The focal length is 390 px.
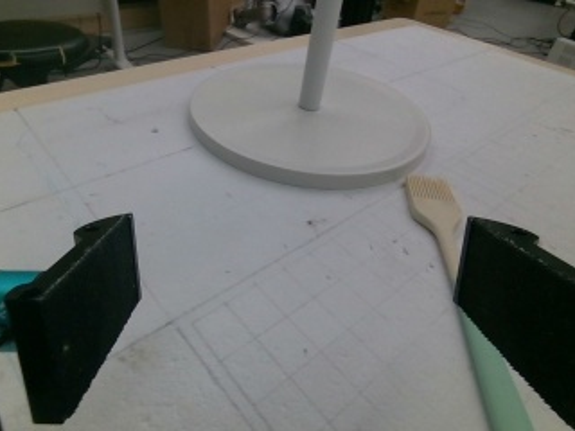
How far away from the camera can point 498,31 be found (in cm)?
290.6

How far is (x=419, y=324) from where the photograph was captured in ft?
0.66

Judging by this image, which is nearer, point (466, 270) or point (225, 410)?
point (466, 270)

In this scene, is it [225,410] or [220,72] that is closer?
[225,410]

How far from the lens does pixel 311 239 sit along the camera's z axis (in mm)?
239

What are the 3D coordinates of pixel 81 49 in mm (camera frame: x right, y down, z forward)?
(-547, -442, 993)

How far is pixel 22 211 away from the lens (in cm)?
22.4

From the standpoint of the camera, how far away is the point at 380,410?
165mm

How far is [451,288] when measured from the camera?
0.22 meters

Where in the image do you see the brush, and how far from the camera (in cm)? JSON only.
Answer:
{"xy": [444, 236], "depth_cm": 25.2}

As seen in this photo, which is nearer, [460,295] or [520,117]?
[460,295]

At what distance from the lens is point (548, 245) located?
26.6 cm

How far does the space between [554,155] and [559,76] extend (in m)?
0.26

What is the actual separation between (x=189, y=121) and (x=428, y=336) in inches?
9.41

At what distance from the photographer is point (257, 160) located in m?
0.28

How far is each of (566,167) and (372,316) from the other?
264mm

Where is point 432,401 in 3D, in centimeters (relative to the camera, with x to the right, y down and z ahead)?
(6.2, 8.0, 17.2)

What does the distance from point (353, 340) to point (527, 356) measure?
11.4cm
